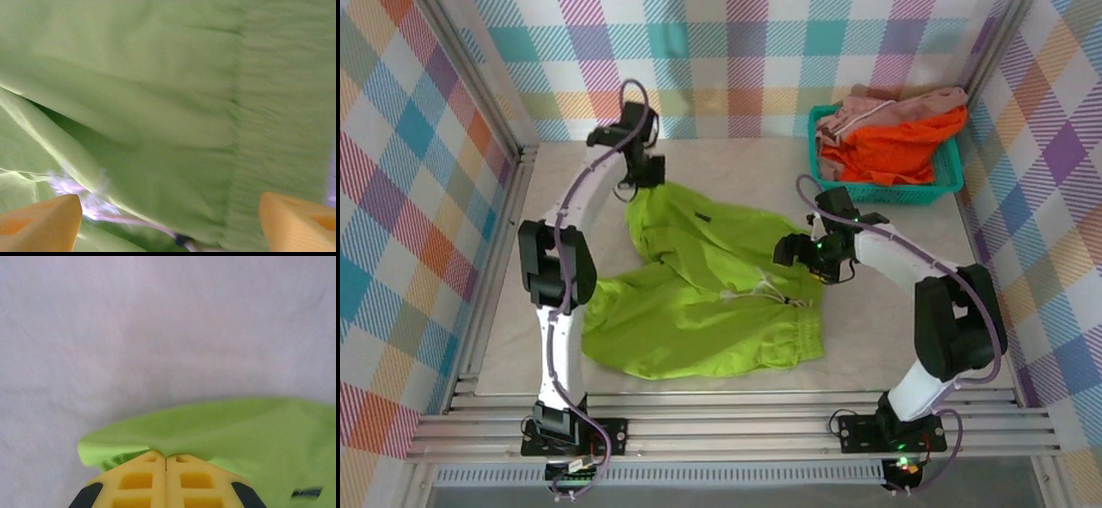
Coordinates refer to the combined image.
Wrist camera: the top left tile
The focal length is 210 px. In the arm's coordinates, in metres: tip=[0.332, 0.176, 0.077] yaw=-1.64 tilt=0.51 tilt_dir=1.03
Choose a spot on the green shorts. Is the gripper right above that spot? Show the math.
Green shorts: at (158, 105)
Going straight down, the gripper lands at: (209, 155)
Gap right in the image ≈ -0.038 m
Gap up in the image ≈ 0.036 m
Image right, in the arm's axes = (cos(yaw), sin(yaw)) = (cos(-1.64), sin(-1.64)) = (-0.069, -0.998)
Image up, in the arm's axes = (-sin(yaw), cos(yaw)) = (0.998, -0.069)
Move = gap right × image right + gap up × image up = -0.038 × (-0.069, -0.998) + 0.036 × (0.998, -0.069) = (0.039, 0.035) m
Goal = tip + move = (0.332, 0.176) + (0.039, 0.035) = (0.371, 0.211) m
Length of the move = √(0.039² + 0.035²) = 0.052 m
Lined up (within 0.02 m)? 0.052 ≥ 0.02, so no
